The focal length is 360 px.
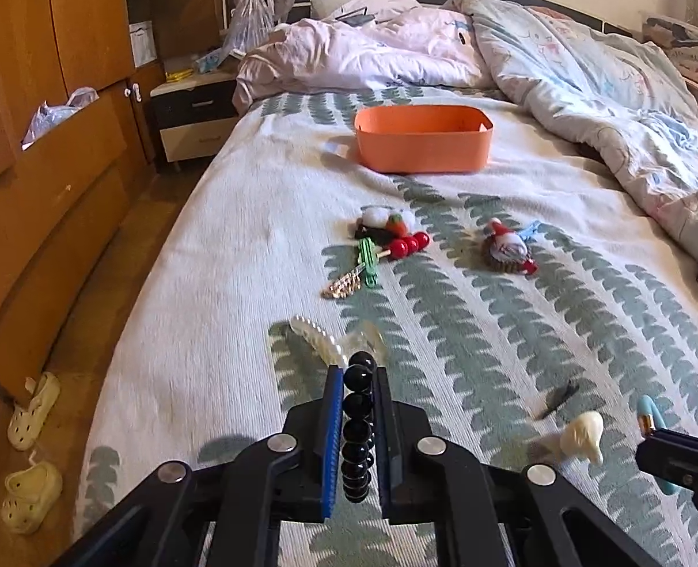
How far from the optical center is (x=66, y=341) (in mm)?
792

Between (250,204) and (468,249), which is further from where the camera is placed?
(250,204)

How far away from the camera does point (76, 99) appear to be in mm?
758

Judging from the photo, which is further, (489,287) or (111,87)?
(111,87)

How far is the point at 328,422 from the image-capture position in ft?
0.278

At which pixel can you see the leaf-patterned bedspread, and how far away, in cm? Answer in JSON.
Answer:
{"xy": [466, 350], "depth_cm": 27.0}

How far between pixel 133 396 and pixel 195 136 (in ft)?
4.769

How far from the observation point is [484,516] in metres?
0.050

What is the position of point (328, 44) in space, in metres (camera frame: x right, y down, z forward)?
(-0.054, -0.622, 0.776)

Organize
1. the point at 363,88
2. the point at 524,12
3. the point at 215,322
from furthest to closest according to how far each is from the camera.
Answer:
the point at 524,12 → the point at 363,88 → the point at 215,322

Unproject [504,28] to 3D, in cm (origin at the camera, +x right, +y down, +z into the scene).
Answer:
(50.2, -82.9, 85.2)

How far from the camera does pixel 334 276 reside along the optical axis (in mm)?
333

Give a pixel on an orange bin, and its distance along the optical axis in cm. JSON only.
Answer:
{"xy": [422, 136], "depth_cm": 43.2}

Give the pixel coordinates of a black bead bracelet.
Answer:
(356, 418)

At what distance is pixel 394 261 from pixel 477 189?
185 millimetres

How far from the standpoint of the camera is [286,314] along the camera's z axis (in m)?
0.293

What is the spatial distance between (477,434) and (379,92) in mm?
837

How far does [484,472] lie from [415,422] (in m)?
0.025

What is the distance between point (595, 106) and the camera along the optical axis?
0.744 m

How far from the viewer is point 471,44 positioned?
0.902m
